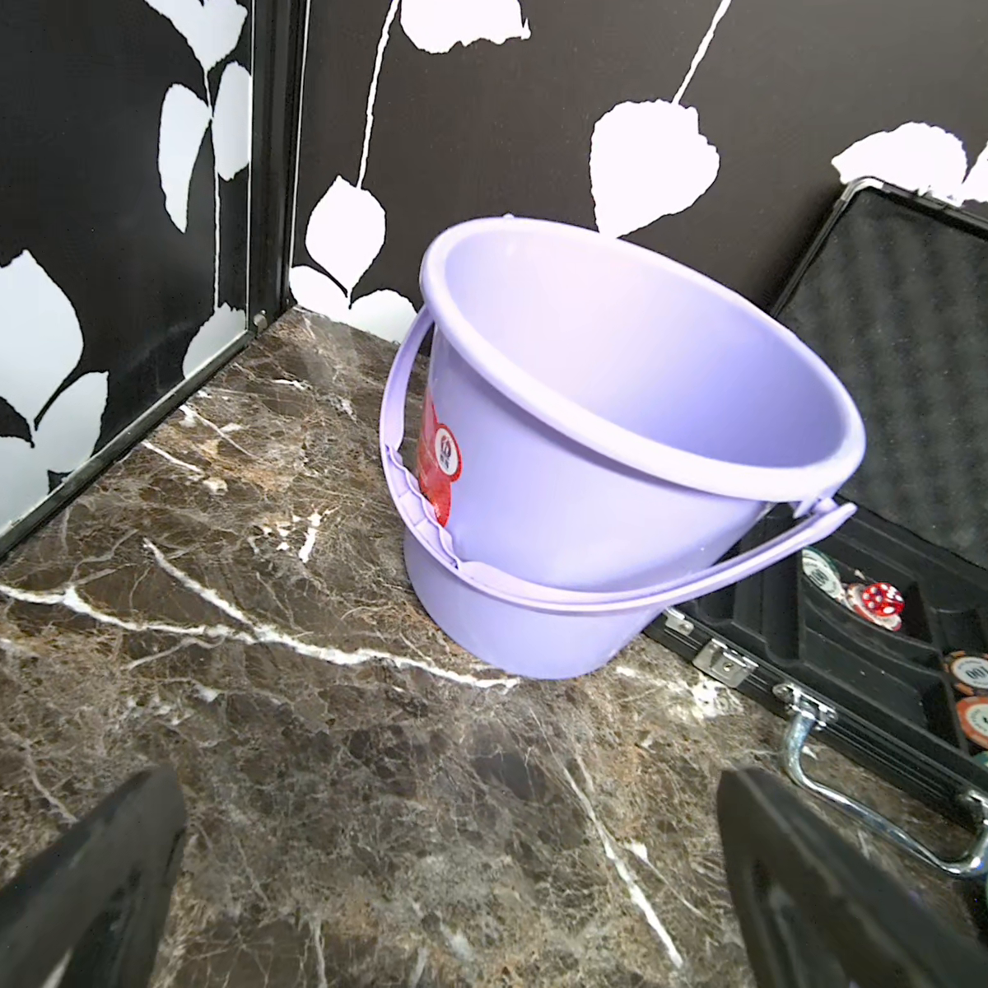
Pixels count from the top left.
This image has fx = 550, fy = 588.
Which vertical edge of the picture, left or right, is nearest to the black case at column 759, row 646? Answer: right
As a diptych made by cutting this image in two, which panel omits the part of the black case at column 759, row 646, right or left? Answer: left
